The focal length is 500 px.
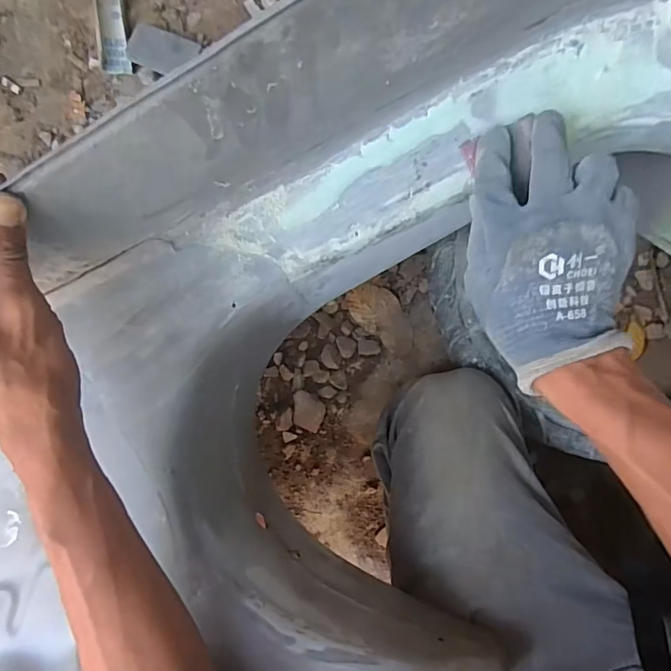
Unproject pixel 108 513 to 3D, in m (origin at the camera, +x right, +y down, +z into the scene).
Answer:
(-0.136, 0.107, 0.281)

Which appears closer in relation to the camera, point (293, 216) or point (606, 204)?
point (606, 204)

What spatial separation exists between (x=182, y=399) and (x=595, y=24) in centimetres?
40.7

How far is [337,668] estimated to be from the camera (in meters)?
0.34

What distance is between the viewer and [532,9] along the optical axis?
0.35m

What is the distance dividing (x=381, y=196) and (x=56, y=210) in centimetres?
22.5

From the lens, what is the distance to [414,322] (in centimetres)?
72.8

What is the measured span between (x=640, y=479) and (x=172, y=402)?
0.33 metres

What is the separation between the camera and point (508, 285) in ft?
1.11

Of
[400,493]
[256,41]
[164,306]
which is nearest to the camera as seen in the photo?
[256,41]

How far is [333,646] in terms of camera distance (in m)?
0.35

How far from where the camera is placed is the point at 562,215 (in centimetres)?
32.7

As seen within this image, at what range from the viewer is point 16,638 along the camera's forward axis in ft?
1.17

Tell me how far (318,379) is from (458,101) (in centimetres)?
43.7

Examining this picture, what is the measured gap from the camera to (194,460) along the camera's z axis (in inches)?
15.27

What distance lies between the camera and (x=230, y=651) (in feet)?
1.09

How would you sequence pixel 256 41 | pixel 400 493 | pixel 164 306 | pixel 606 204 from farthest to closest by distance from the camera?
pixel 400 493
pixel 164 306
pixel 606 204
pixel 256 41

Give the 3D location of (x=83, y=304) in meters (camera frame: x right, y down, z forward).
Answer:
(-0.198, -0.024, 0.381)

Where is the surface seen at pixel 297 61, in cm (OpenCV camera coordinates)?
(-2.1, -14.6, 27.9)

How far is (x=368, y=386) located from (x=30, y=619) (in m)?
0.49

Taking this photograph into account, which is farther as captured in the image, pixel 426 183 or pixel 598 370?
pixel 426 183

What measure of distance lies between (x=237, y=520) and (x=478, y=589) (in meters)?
0.23
